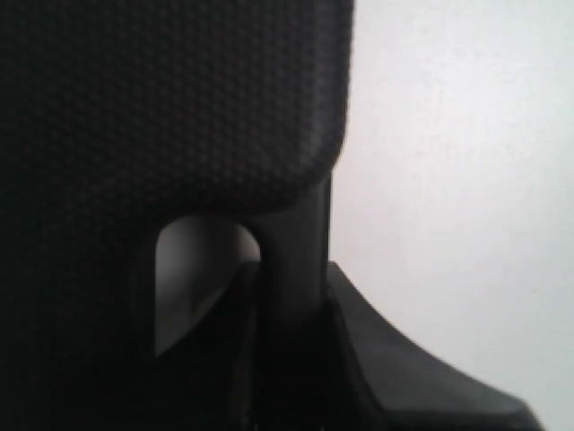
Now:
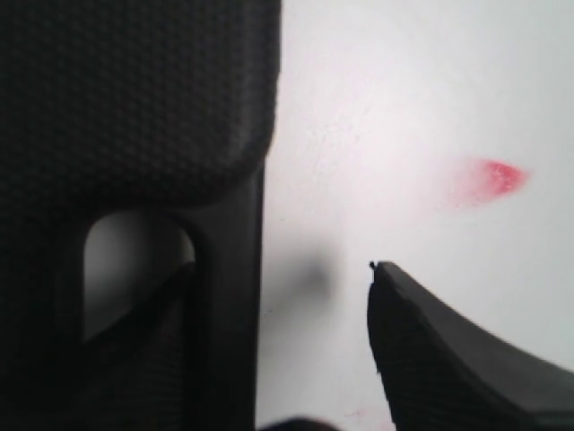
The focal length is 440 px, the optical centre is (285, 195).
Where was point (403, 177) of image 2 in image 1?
out of view
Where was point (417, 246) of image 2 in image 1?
out of view
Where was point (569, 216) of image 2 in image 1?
out of view
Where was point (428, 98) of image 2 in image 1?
out of view
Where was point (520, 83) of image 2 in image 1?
out of view
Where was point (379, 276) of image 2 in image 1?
on the gripper
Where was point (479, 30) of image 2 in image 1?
out of view
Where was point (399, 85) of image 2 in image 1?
out of view
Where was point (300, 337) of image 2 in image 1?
out of view
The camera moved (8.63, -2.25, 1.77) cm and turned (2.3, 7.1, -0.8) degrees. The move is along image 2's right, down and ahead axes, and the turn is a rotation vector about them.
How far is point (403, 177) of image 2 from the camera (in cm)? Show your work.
In image 1: out of view, so can't triangulate
Depth ≈ 14.1 cm
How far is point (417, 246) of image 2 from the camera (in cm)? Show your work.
In image 1: out of view, so can't triangulate
Depth ≈ 14.5 cm
